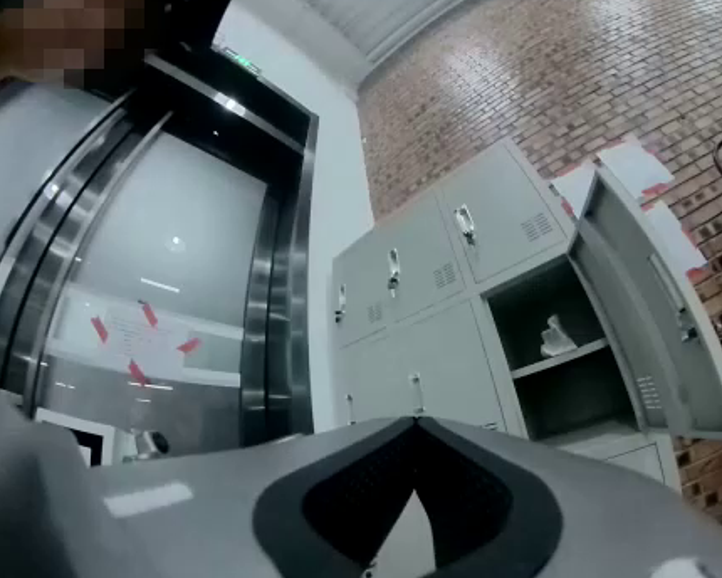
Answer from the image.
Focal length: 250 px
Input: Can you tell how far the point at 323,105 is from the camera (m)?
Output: about 2.19 metres
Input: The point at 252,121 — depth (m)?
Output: about 1.30 metres
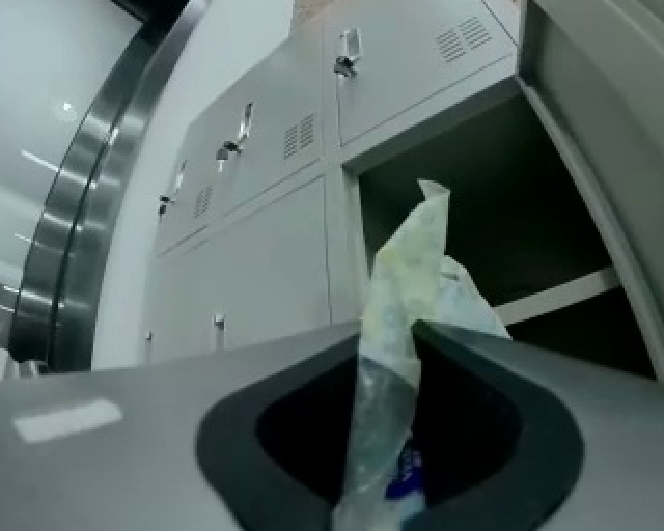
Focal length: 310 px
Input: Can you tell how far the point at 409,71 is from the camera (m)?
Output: about 0.34 metres
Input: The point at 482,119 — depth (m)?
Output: about 0.29 metres
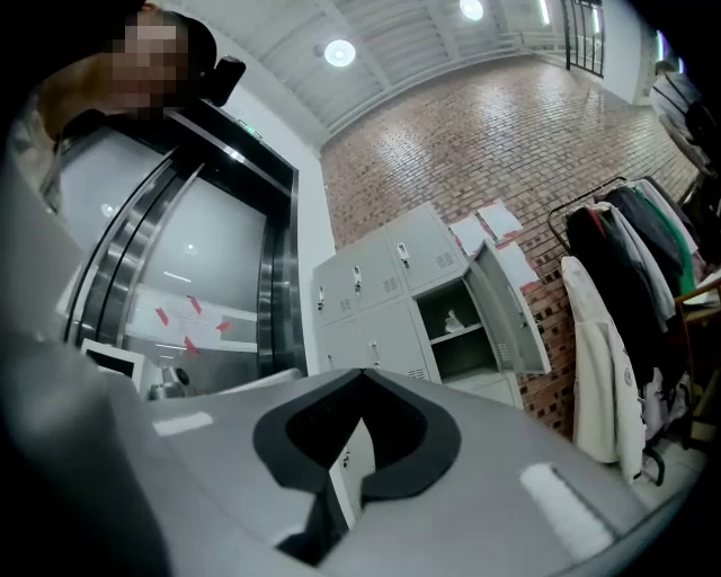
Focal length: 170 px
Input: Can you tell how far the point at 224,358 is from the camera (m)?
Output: about 0.68 metres
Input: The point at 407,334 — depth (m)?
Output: about 0.72 metres
